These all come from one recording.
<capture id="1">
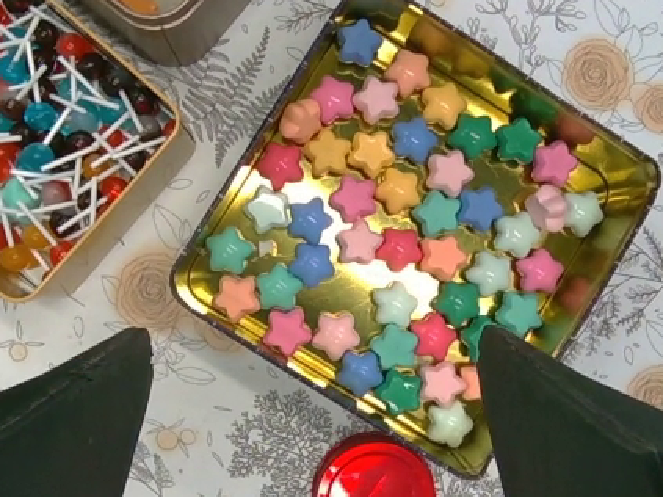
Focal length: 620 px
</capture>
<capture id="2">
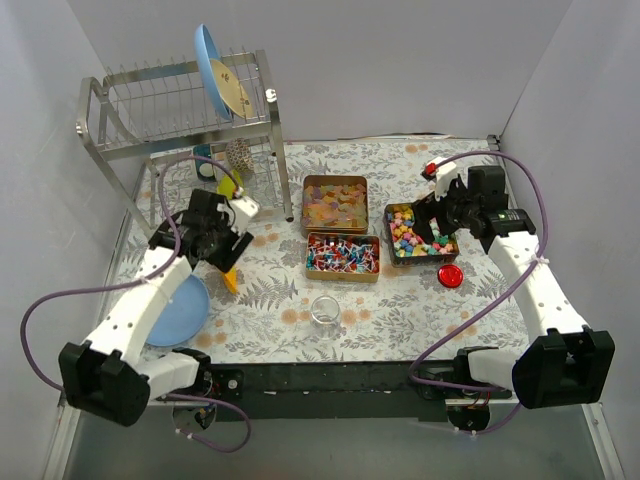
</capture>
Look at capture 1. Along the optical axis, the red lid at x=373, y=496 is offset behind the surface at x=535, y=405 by 199 millimeters.
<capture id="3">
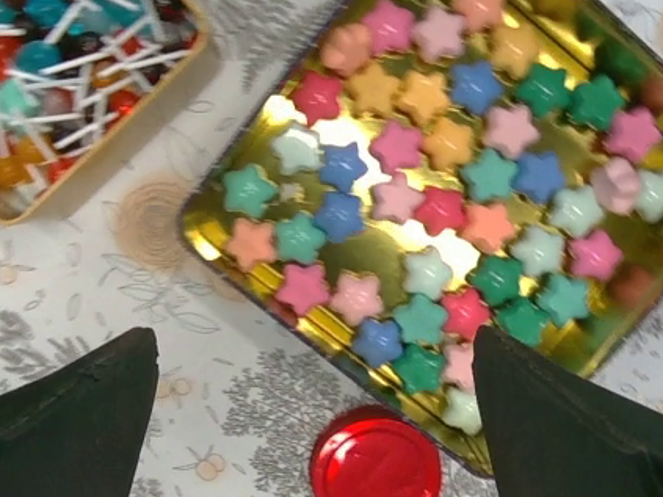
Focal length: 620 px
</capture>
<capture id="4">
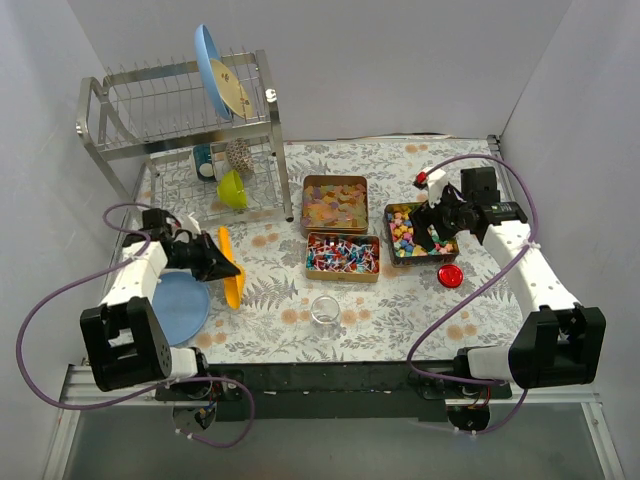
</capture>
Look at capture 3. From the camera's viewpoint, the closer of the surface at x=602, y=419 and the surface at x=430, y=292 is the surface at x=602, y=419.
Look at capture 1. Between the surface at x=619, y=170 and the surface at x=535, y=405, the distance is 224 millimeters.
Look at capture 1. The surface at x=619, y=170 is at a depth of 301 millimeters.
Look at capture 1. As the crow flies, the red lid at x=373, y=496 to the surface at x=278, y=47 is 238 millimeters.
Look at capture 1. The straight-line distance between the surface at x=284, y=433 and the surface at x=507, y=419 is 212 millimeters.
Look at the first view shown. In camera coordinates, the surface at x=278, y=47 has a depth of 327 millimeters.
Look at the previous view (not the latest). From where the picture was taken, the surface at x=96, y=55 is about 260 millimeters away.
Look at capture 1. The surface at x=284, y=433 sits 322 millimeters from the camera.
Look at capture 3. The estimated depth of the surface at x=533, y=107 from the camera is 272 millimeters.
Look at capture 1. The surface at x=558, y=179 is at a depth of 316 millimeters.
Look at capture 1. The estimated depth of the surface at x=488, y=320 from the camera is 312 millimeters.
